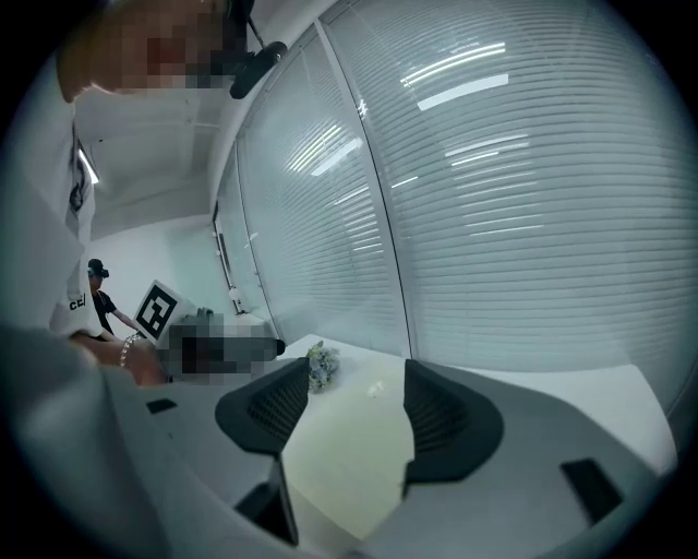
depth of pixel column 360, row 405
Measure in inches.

13.3 inches or so.

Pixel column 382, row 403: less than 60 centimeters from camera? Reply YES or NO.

YES

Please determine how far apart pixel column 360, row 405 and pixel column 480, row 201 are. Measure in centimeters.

Somewhere around 53.1 centimeters.

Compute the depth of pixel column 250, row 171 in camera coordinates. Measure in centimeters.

It's 91.1 centimeters away.

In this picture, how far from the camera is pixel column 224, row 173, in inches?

Roughly 53.7 inches from the viewpoint.

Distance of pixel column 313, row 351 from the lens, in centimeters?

Roughly 44.5 centimeters from the viewpoint.

